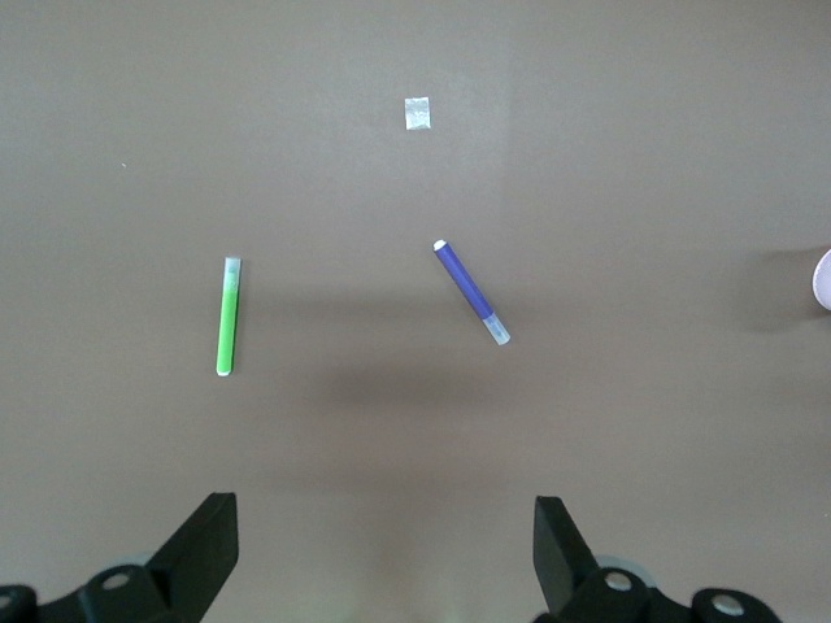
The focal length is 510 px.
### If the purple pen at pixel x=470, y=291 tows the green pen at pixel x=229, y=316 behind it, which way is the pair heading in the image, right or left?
right

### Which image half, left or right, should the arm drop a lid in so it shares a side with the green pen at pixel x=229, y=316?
left

